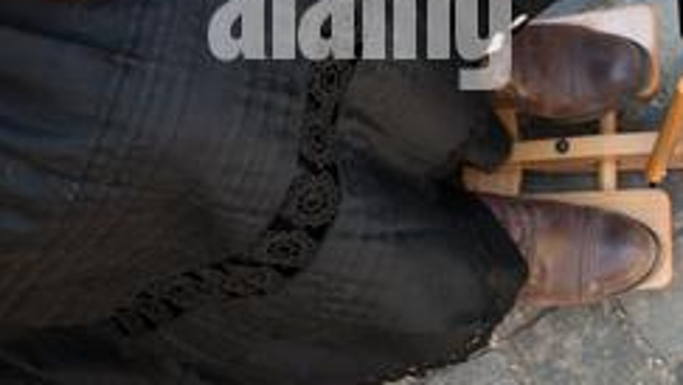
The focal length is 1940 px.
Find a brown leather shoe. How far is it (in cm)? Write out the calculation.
Position in the image: (574, 251)
Opposite edges: (484, 200), (650, 271)
Apparent span = √((650 - 484)² + (271 - 200)²) = 181 px
True span ≈ 20.8 cm
Distance from the camera = focal length · true span / apparent span = 1940 · 20.8 / 181 = 222.9 cm
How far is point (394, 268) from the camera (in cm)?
187.7
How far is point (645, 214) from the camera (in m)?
2.321
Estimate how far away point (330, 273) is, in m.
1.835
